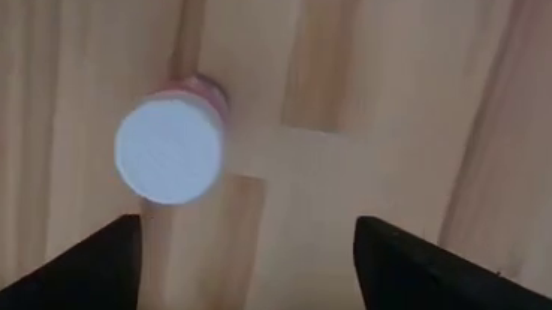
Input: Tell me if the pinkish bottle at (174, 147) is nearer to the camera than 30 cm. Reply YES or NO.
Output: YES.
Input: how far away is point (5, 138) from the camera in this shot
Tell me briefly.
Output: The photo places point (5, 138) at a depth of 23.8 cm.
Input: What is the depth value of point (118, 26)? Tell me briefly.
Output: The camera sees point (118, 26) at a depth of 22.5 cm.
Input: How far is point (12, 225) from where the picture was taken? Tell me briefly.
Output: Point (12, 225) lies at roughly 25.2 cm from the camera.
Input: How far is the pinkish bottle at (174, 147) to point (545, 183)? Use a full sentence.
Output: Going straight from the pinkish bottle at (174, 147) to point (545, 183) covers 19.5 cm.
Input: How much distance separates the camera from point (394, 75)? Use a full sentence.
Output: In this image, the depth of point (394, 75) is roughly 24.0 cm.
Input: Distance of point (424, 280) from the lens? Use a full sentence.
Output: From where the picture was taken, point (424, 280) is about 8.3 cm away.
